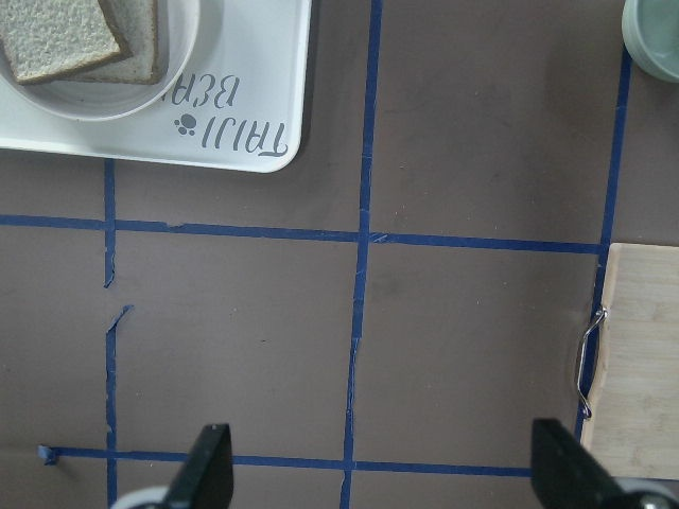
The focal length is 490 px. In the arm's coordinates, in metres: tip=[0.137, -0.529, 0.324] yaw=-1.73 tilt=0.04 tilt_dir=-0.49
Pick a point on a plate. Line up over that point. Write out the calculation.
Plate: at (69, 100)
Where the gripper would land: (351, 287)
Error right in the picture ≈ -0.258 m
Error up in the picture ≈ 0.183 m
Picture right, in the arm's axes = (cos(yaw), sin(yaw)) = (cos(-1.73), sin(-1.73)) = (-0.159, -0.987)
Picture up, in the arm's axes = (-sin(yaw), cos(yaw)) = (0.987, -0.159)
Move = error right × picture right + error up × picture up = -0.258 × (-0.159, -0.987) + 0.183 × (0.987, -0.159) = (0.222, 0.226) m
Goal = tip + move = (0.137, -0.529) + (0.222, 0.226) = (0.359, -0.303) m
Distance to move = √(0.222² + 0.226²) = 0.317 m
Lined up before moving (within 0.02 m)? 0.317 ≥ 0.02, so no
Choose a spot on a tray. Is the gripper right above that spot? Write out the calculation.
Tray: at (229, 116)
Where the gripper would land: (351, 287)
Error right in the picture ≈ -0.111 m
Error up in the picture ≈ 0.166 m
Picture right, in the arm's axes = (cos(yaw), sin(yaw)) = (cos(-1.73), sin(-1.73)) = (-0.159, -0.987)
Picture up, in the arm's axes = (-sin(yaw), cos(yaw)) = (0.987, -0.159)
Move = error right × picture right + error up × picture up = -0.111 × (-0.159, -0.987) + 0.166 × (0.987, -0.159) = (0.181, 0.083) m
Goal = tip + move = (0.137, -0.529) + (0.181, 0.083) = (0.318, -0.446) m
Distance to move = √(0.181² + 0.083²) = 0.199 m
Lined up (within 0.02 m)? 0.199 ≥ 0.02, so no
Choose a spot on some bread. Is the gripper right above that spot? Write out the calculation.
Bread: at (53, 39)
Where the gripper would land: (351, 287)
Error right in the picture ≈ -0.254 m
Error up in the picture ≈ 0.229 m
Picture right, in the arm's axes = (cos(yaw), sin(yaw)) = (cos(-1.73), sin(-1.73)) = (-0.159, -0.987)
Picture up, in the arm's axes = (-sin(yaw), cos(yaw)) = (0.987, -0.159)
Move = error right × picture right + error up × picture up = -0.254 × (-0.159, -0.987) + 0.229 × (0.987, -0.159) = (0.266, 0.214) m
Goal = tip + move = (0.137, -0.529) + (0.266, 0.214) = (0.403, -0.315) m
Distance to move = √(0.266² + 0.214²) = 0.341 m
Lined up (within 0.02 m)? 0.341 ≥ 0.02, so no
